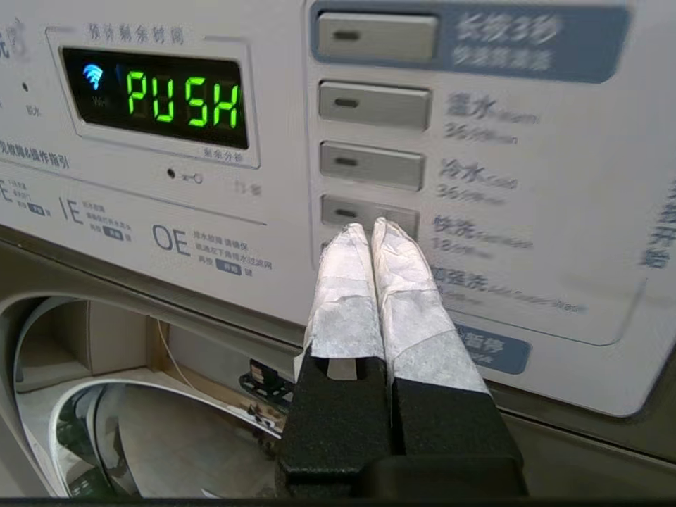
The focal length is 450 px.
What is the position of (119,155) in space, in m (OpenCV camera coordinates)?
(-0.084, -0.037, 0.172)

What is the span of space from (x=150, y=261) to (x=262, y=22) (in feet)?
0.37

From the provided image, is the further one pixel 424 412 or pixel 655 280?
pixel 655 280

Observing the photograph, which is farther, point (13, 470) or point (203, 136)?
point (13, 470)

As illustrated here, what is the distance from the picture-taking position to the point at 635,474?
14.9 centimetres

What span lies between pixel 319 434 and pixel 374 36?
0.309ft

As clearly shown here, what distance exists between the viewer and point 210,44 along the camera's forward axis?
0.440 feet

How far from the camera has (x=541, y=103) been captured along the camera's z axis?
0.11 metres

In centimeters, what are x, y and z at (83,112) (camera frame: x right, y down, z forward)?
(-9.6, -5.3, 16.9)

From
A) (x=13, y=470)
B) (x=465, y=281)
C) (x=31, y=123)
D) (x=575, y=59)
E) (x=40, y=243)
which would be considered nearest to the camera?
(x=575, y=59)

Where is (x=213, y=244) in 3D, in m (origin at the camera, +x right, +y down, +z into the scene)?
(-0.048, -0.003, 0.173)

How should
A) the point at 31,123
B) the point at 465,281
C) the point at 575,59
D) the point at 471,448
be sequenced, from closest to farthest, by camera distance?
the point at 471,448
the point at 575,59
the point at 465,281
the point at 31,123

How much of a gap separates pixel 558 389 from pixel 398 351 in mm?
84

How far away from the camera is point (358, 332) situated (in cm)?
9.3

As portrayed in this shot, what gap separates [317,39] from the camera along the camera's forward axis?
0.12 metres

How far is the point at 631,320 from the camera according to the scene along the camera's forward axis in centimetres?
12.4

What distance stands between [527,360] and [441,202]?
0.06 metres

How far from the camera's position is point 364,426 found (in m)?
0.07

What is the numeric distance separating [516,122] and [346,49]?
47mm

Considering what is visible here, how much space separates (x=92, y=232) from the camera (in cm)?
20.1

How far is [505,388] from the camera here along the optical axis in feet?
0.50

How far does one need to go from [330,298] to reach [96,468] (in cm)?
47.8

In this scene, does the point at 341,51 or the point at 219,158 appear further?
the point at 219,158
